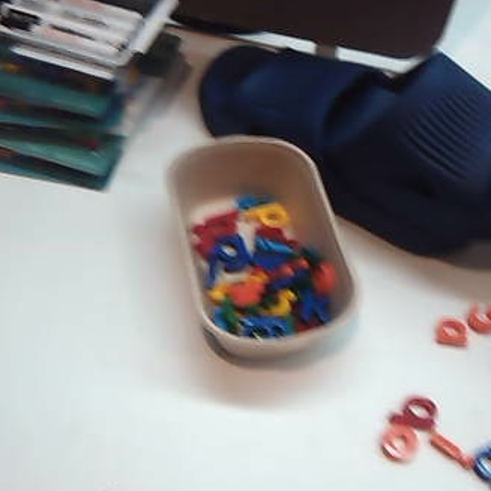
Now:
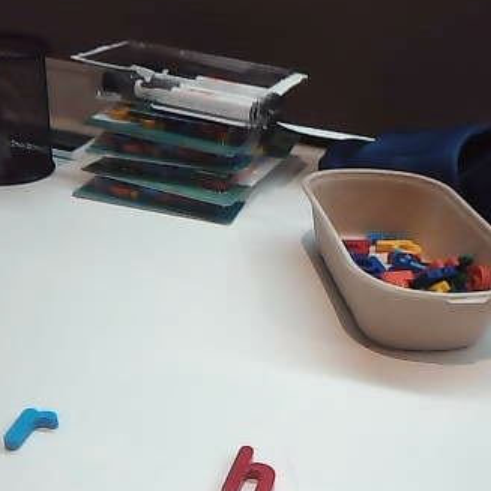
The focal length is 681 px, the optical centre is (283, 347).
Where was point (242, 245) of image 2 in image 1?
[118, 216]
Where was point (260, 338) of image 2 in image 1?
[128, 356]
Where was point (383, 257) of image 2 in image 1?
[251, 231]
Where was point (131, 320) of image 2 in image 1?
[13, 346]
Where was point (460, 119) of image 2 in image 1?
[347, 18]
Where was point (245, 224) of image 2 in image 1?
[122, 186]
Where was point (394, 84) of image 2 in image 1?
out of view
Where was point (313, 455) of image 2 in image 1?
out of view
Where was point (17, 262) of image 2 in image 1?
out of view
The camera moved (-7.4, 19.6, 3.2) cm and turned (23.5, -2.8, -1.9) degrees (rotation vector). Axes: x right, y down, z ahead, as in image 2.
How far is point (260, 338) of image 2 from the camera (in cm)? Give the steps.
Match in image 1: (128, 356)
Lens distortion: small
Corrected for the turn = (128, 356) rotated by (-23.5, 2.8, 1.9) degrees = (145, 647)
Shift in y = 647 - 338 = 309 px
Pixels from centre = 647 - 347 = 300 px
Depth = (focal length * move down - pixels from centre * move ahead) / shift = (681 * 19.6 - 300 * 3.2) / 309 = (13347.6 - 960) / 309 = 12387.6 / 309 = 40.1 cm
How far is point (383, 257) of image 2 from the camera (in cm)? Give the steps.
Match in image 1: (251, 231)
Lens distortion: small
Corrected for the turn = (251, 231) rotated by (-23.5, 2.8, 1.9) degrees = (284, 514)
Shift in y = 514 - 257 = 257 px
Pixels from centre = 514 - 347 = 167 px
Depth = (focal length * move down - pixels from centre * move ahead) / shift = (681 * 19.6 - 167 * 3.2) / 257 = (13347.6 - 534.4) / 257 = 12813.2 / 257 = 49.9 cm
